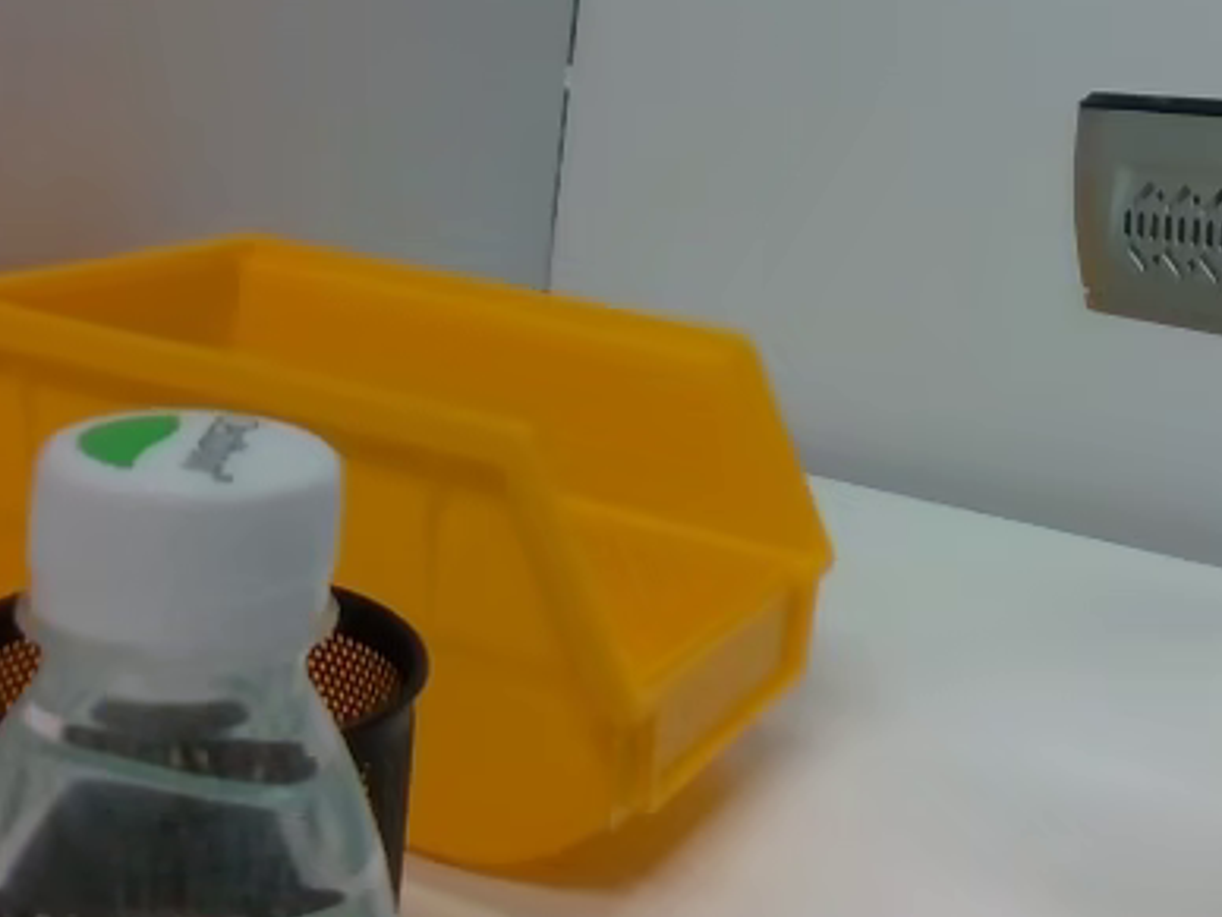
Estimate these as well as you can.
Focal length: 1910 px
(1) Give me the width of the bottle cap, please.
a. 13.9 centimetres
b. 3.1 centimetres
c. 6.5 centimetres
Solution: b
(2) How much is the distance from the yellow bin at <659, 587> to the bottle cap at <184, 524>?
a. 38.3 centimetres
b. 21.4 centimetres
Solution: a
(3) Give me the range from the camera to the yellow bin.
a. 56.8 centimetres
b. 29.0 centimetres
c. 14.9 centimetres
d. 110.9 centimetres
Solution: a
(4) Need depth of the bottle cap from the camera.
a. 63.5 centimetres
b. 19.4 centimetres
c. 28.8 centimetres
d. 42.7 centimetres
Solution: b
